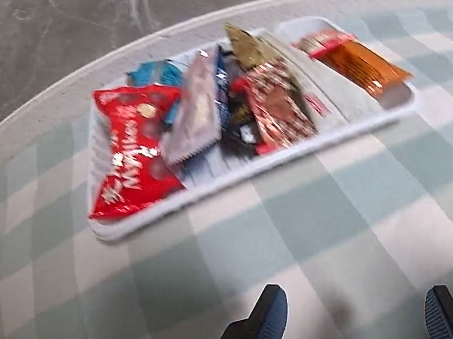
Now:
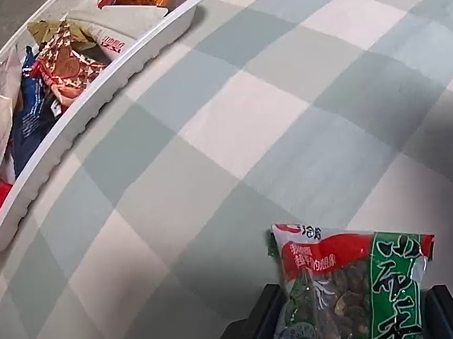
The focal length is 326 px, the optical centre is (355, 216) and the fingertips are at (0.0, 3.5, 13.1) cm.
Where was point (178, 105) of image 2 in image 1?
[371, 199]
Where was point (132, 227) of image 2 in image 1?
[316, 291]
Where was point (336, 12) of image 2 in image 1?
out of view
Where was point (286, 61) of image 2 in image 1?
out of view
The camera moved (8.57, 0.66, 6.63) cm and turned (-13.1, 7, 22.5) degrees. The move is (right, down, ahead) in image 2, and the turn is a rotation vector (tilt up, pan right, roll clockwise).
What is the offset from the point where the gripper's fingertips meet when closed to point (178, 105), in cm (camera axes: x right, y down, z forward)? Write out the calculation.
Match in image 1: (371, 199)
Lens distortion: too large to triangulate
Estimated depth ≈ 19.0 cm
Right of the camera ≈ -12.1 cm
Down from the camera ≈ -7.6 cm
Offset = (right, down, depth) − fingertips = (-12.1, -7.6, 19.0) − (0.0, 3.5, 13.1) = (-12.1, -11.1, 5.9) cm
Between the fingers? no
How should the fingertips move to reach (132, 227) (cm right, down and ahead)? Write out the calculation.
Match in image 1: (316, 291)
Lens distortion: too large to triangulate
Estimated depth ≈ 15.8 cm
Right of the camera ≈ -13.0 cm
Down from the camera ≈ 0.6 cm
Offset = (right, down, depth) − fingertips = (-13.0, 0.6, 15.8) − (0.0, 3.5, 13.1) = (-13.0, -2.9, 2.7) cm
Between the fingers? no
